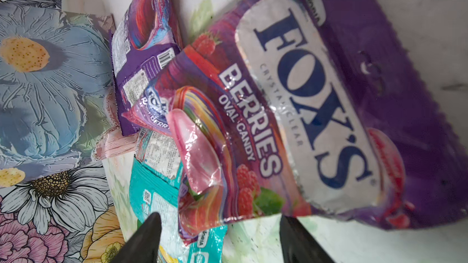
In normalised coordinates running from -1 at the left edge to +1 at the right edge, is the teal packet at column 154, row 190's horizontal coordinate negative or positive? negative
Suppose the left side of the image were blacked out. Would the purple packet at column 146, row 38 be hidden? yes
